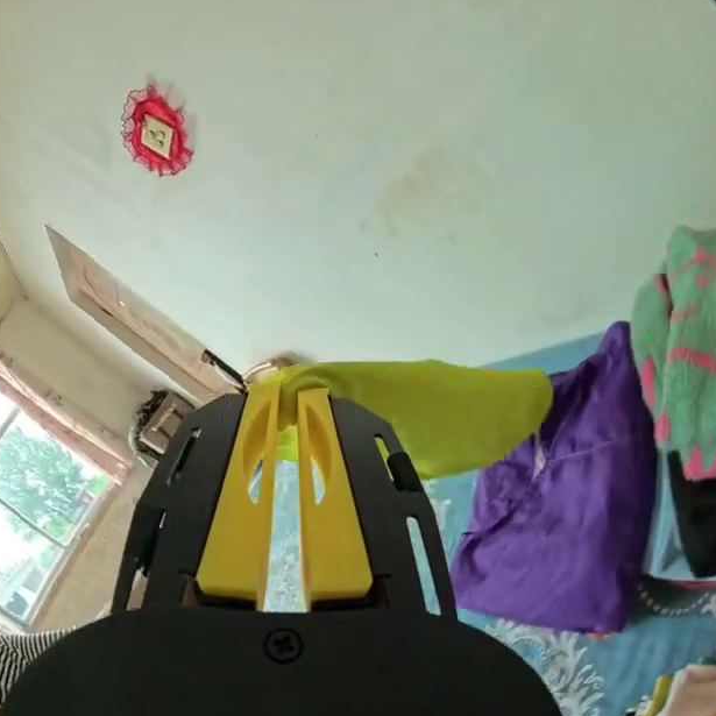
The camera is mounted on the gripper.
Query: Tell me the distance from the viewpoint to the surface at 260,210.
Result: Approximately 90.5 centimetres.
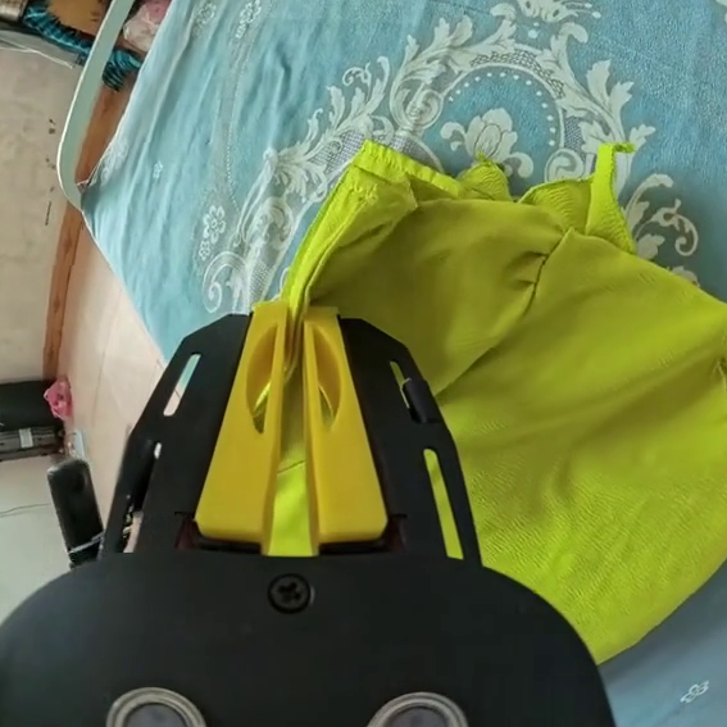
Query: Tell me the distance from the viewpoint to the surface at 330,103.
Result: Approximately 28.5 centimetres.
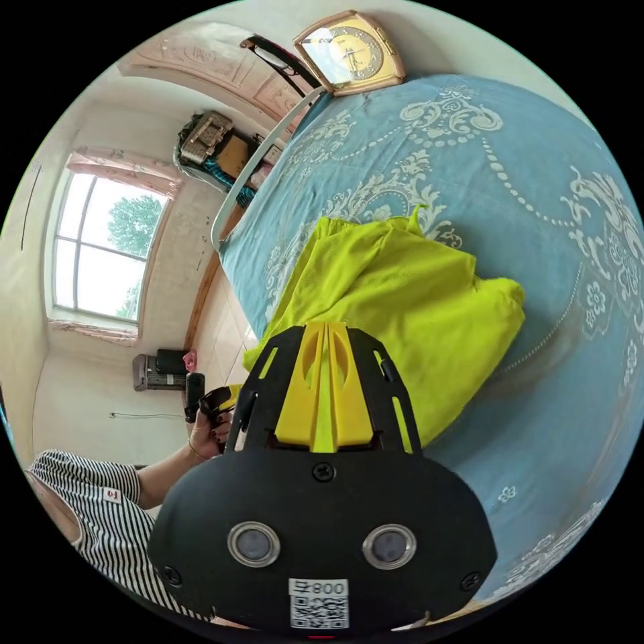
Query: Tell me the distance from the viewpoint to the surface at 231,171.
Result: Approximately 167.8 centimetres.
